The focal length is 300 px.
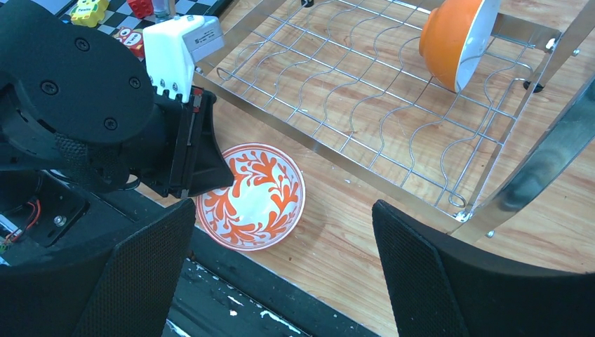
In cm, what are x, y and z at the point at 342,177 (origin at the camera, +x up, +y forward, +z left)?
(-1.3, 37.6, -5.9)

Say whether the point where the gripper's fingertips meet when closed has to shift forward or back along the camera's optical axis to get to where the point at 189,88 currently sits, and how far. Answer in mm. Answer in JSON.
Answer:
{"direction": "forward", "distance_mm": 96}

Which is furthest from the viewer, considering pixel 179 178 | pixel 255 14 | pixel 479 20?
pixel 255 14

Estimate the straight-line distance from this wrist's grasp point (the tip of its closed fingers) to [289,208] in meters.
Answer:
0.189

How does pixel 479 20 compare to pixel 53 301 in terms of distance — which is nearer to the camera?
pixel 53 301

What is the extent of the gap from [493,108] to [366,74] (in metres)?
0.176

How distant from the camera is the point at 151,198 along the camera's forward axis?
1.293 ft

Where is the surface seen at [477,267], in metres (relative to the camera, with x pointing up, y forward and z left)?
(-0.023, 0.067, -0.041)

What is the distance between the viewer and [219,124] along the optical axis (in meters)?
0.437

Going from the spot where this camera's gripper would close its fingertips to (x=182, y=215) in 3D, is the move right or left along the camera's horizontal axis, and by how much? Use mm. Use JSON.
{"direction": "left", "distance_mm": 44}

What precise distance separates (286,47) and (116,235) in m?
0.458

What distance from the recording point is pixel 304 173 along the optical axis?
15.14 inches

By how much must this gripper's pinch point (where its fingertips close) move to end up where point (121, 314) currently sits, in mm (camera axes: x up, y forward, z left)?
(-24, -62, 45)

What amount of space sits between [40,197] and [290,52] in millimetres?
415

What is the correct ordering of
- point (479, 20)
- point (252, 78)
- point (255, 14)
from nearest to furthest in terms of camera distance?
point (479, 20) → point (252, 78) → point (255, 14)

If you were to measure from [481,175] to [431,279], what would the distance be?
32.9 centimetres

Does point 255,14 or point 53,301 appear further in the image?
point 255,14

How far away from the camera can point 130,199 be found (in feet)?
1.353

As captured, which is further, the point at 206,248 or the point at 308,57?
the point at 308,57

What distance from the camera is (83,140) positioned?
0.140 m

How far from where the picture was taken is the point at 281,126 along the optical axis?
1.150 ft

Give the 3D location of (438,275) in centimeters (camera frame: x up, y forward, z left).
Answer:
(-2.9, 8.1, -3.9)

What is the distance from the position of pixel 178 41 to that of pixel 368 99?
27.7 centimetres

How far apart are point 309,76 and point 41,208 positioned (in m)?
0.410

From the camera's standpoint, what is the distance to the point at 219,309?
0.320 meters

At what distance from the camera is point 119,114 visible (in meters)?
0.151

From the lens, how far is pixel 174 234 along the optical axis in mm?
125
